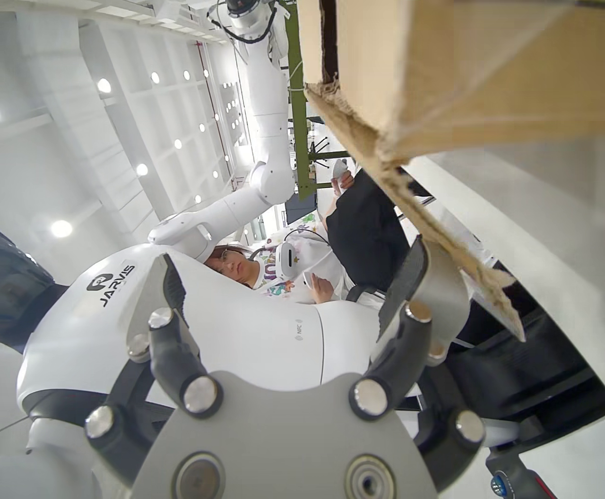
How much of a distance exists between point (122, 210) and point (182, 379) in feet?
17.223

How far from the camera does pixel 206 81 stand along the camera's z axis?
6.334 meters

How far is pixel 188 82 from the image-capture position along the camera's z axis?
18.978 ft

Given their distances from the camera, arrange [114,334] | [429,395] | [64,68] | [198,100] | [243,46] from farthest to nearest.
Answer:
[198,100], [64,68], [243,46], [114,334], [429,395]

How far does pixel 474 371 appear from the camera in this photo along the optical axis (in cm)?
51.5

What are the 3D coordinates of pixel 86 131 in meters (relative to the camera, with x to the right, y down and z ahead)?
(-3.437, -1.809, 3.576)

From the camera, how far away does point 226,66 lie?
6.166m

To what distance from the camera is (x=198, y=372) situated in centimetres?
6.6

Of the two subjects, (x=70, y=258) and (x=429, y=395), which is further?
(x=70, y=258)

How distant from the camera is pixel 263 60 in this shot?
45.7 cm

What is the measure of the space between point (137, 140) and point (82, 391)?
18.257ft

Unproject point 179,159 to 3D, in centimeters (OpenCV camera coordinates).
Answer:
(-282.2, -198.2, 556.0)

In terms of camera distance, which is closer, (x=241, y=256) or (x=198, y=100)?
(x=241, y=256)

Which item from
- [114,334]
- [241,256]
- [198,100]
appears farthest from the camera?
[198,100]

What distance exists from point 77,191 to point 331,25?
511.9 centimetres

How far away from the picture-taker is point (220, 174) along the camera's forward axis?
709.4cm

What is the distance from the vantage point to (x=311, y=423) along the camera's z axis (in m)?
0.054

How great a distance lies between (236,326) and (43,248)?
179.79 inches

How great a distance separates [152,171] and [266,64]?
5362mm

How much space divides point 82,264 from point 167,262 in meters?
4.936

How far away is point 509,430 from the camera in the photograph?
42.9cm

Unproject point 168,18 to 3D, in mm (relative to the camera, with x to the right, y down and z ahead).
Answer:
(-2511, -4485, 4238)

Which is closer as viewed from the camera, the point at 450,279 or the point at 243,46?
the point at 450,279
